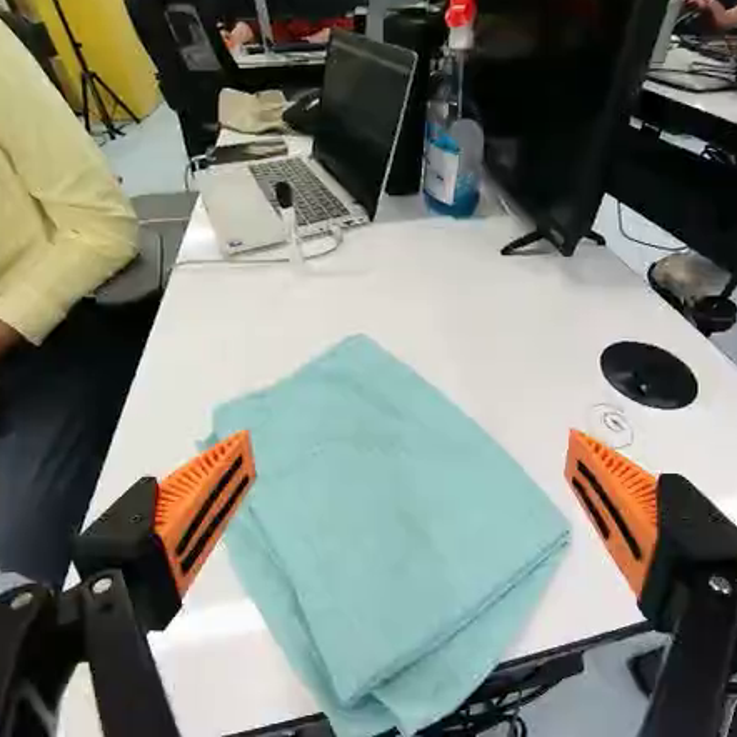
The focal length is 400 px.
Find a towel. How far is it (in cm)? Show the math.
Location: (397, 546)
Endpoints: (296, 373), (481, 680)
Size in the image = sqrt((481 - 296)^2 + (680 - 373)^2) = 358 px
Physical size: about 26.6 cm
Depth = focal length * physical size / size in the image = 400 * 26.6 / 358 = 29.7 cm
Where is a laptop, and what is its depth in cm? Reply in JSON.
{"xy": [339, 182], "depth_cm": 70.4}
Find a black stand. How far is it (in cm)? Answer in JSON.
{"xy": [94, 85], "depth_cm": 337.3}
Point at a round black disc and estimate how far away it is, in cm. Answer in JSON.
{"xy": [642, 371], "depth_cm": 39.9}
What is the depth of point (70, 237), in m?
0.586
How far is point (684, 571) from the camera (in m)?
0.109
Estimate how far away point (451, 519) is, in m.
0.284
